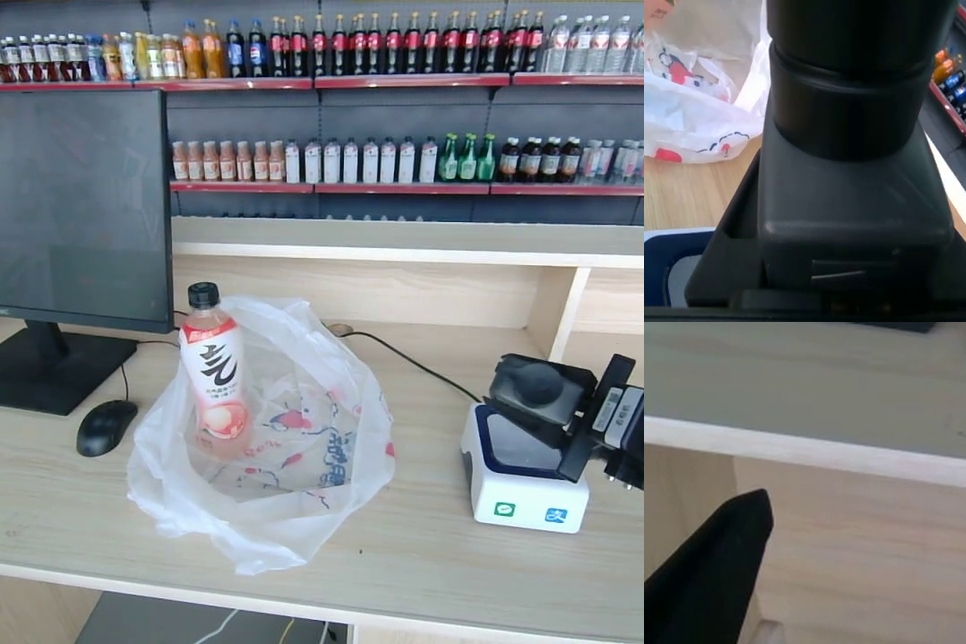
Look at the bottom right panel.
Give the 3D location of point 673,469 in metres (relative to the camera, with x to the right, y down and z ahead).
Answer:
(-0.165, -0.014, 0.783)

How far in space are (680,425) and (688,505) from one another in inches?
19.39

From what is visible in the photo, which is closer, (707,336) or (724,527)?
(724,527)

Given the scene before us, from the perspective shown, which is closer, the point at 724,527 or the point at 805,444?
the point at 724,527

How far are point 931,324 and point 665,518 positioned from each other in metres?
0.47

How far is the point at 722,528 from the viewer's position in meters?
0.12

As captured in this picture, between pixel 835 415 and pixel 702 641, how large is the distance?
0.823 feet

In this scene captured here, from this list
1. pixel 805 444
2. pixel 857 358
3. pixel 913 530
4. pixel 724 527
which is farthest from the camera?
pixel 913 530

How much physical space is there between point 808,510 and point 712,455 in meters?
0.17

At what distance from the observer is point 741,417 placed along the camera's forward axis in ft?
1.13

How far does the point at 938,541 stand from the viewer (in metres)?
0.87

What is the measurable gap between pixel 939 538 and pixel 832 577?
0.735ft

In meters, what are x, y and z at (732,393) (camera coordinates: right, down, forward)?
(-0.043, -0.054, 0.368)

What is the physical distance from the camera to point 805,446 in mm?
323

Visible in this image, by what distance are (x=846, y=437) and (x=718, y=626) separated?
221 millimetres

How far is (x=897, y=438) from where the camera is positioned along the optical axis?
12.38 inches

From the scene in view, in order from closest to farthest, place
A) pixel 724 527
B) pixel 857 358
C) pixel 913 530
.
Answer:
pixel 724 527 → pixel 857 358 → pixel 913 530

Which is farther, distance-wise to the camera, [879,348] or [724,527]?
[879,348]

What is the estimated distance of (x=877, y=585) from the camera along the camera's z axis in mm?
966

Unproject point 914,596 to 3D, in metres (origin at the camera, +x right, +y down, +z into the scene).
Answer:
(0.188, 0.201, 0.949)

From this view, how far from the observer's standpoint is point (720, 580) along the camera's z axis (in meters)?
0.11

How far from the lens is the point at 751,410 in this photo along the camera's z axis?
1.151ft

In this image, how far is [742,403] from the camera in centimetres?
35.7
